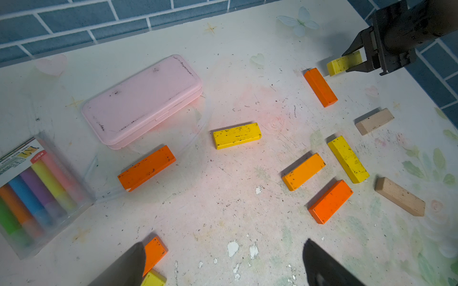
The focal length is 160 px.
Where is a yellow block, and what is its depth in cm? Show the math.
Location: (347, 158)
Endpoints: (341, 165), (355, 155)
Size in pixels = sqrt((355 - 341)^2 + (165 - 155)^2) = 17 px
True size: about 3.4 cm
Distance = focal length * true size / size in pixels = 160 * 3.4 / 17 = 32.0 cm
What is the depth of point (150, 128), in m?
0.295
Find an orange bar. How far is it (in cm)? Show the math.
Location: (315, 79)
Endpoints: (309, 70), (331, 104)
Size in pixels = sqrt((331 - 309)^2 + (104 - 70)^2) = 40 px
True size: about 8.9 cm
Distance = focal length * true size / size in pixels = 160 * 8.9 / 40 = 35.6 cm
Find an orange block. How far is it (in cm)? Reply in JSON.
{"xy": [326, 206], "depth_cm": 28.4}
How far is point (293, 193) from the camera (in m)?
0.296
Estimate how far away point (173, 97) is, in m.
0.286
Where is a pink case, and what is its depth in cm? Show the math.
Location: (127, 109)
Endpoints: (94, 131), (191, 68)
Size in pixels = sqrt((191 - 94)^2 + (131 - 68)^2) = 116 px
True size: about 19.3 cm
Distance = focal length * true size / size in pixels = 160 * 19.3 / 116 = 26.6 cm
